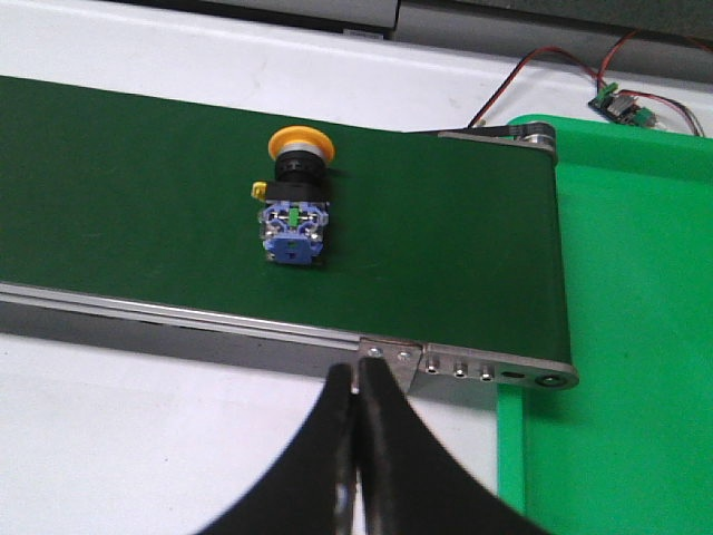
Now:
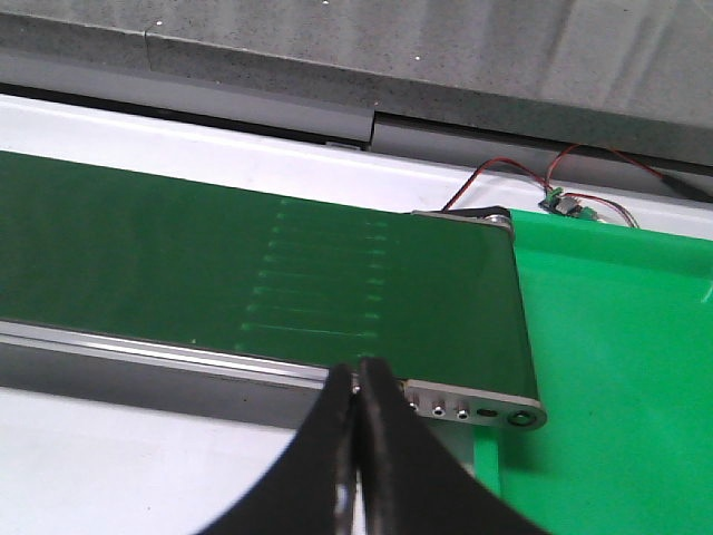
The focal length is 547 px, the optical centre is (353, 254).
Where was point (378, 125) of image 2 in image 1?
[403, 7]
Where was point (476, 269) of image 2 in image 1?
[511, 204]
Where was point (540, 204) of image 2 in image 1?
[590, 104]
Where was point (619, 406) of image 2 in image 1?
[659, 346]
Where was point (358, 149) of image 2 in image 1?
[380, 38]
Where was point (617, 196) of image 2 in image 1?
[681, 91]
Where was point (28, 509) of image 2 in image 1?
[50, 462]
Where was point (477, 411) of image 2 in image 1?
[502, 373]
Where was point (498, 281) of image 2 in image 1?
[536, 219]
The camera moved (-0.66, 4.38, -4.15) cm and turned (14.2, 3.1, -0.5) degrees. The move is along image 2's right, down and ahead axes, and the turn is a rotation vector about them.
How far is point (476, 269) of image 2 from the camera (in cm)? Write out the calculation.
Match in image 1: (511, 204)
Lens distortion: small
With the camera's turn undone = (511, 204) rotated by (-14.2, -3.1, 0.5) degrees = (480, 341)
Shift in y = 341 − 269 = 72 px
Pixels from centre = 341 − 254 = 87 px
Depth = (focal length × move down − pixels from centre × move ahead) ÷ shift = (547 × 4.38 − 87 × (-4.15)) ÷ 72 = (2395.86 − (-361.05)) ÷ 72 = 2756.91 ÷ 72 = 38.3 cm
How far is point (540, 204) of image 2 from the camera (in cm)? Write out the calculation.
Match in image 1: (590, 104)
Lens distortion: small
With the camera's turn undone = (590, 104) rotated by (-14.2, -3.1, 0.5) degrees = (549, 247)
Shift in y = 247 − 204 = 43 px
Pixels from centre = 247 − 254 = -7 px
Depth = (focal length × move down − pixels from centre × move ahead) ÷ shift = (547 × 4.38 − (-7) × (-4.15)) ÷ 43 = (2395.86 − 29.05) ÷ 43 = 2366.81 ÷ 43 = 55.0 cm
